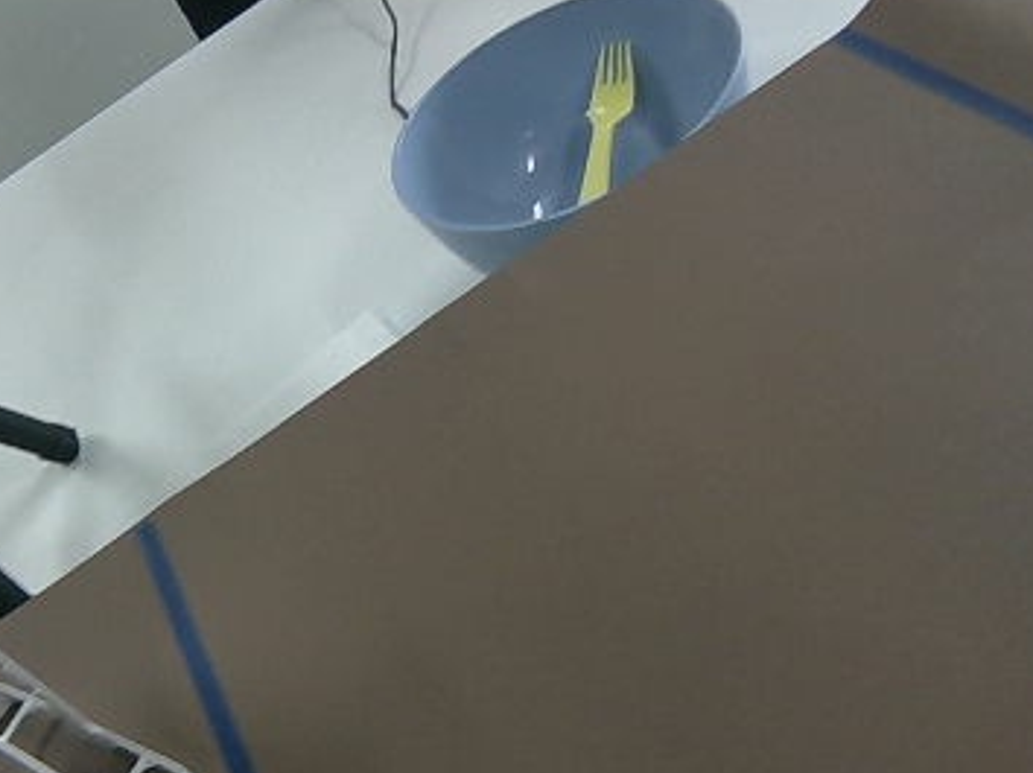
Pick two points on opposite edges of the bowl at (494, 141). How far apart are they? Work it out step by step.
Physical size ≈ 19.2 cm
Edge pixels: (412, 209), (719, 1)
Size in pixels = √((719 − 412)² + (209 − 1)²) = 371 px
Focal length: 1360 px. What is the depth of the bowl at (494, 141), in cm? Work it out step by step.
Depth = focal length × physical size ÷ size in pixels = 1360 × 19.2 ÷ 371 = 70.4 cm
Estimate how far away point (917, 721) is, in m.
0.40
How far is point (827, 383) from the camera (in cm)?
49.5
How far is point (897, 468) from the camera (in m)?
0.46
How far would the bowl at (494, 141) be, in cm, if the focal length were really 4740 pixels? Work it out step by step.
Depth = focal length × physical size ÷ size in pixels = 4740 × 19.2 ÷ 371 = 245.3 cm
